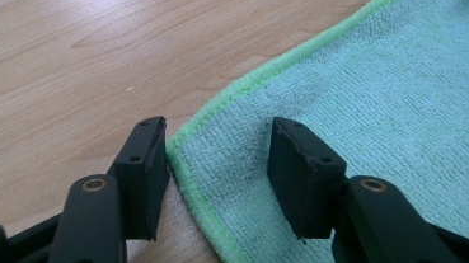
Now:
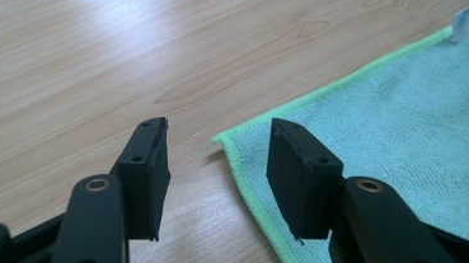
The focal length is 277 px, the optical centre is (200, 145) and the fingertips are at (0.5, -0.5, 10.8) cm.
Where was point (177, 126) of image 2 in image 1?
[103, 78]
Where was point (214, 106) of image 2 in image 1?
[155, 50]
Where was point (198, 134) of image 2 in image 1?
[132, 87]
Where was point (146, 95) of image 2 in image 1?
[62, 37]
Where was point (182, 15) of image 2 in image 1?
out of view
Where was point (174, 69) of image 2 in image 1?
[104, 2]
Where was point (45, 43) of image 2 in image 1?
out of view
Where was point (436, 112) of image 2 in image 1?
[447, 72]
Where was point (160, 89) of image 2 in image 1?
[82, 29]
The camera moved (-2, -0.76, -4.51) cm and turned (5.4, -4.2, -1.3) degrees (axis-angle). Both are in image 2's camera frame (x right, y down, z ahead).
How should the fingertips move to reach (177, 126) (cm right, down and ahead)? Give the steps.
In image 1: (103, 78)
Lens distortion: small
Corrected for the turn = (103, 78) rotated by (-5.4, 4.2, 1.3) degrees = (128, 104)
Parallax in x = 128 - 177 = -49 px
Pixels from centre = 128 - 200 = -72 px
Depth = (focal length * move right - pixels from centre * move ahead) / parallax = (277 * (-2) - (-72) * (-4.51)) / (-49) = (-554 - 324.72) / (-49) = -878.72 / (-49) = 17.9 cm
Right of the camera = (x - centre x) * depth / focal length = (177 - 200) * 17.9 / 277 = -1.5 cm
Down from the camera = (y - centre y) * depth / focal length = (126 - 145) * 17.9 / 277 = -1.2 cm
From the fingertips = (right, down, depth) - fingertips = (-1.5, -1.2, 17.9) - (0.5, -0.5, 10.8) = (-2.0, -0.7, 7.1) cm
Between the fingers? no
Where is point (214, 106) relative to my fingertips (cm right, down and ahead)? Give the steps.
In image 1: (155, 50)
Lens distortion: small
Corrected for the turn = (155, 50) rotated by (-5.4, 4.2, 1.3) degrees = (178, 78)
Parallax in x = 178 - 214 = -36 px
Pixels from centre = 178 - 200 = -22 px
Depth = (focal length * move right - pixels from centre * move ahead) / parallax = (277 * (-2) - (-22) * (-4.51)) / (-36) = (-554 - 99.22) / (-36) = -653.22 / (-36) = 18.1 cm
Right of the camera = (x - centre x) * depth / focal length = (214 - 200) * 18.1 / 277 = 0.9 cm
Down from the camera = (y - centre y) * depth / focal length = (106 - 145) * 18.1 / 277 = -2.5 cm
From the fingertips = (right, down, depth) - fingertips = (0.9, -2.5, 18.1) - (0.5, -0.5, 10.8) = (0.4, -2.0, 7.3) cm
Between the fingers? no
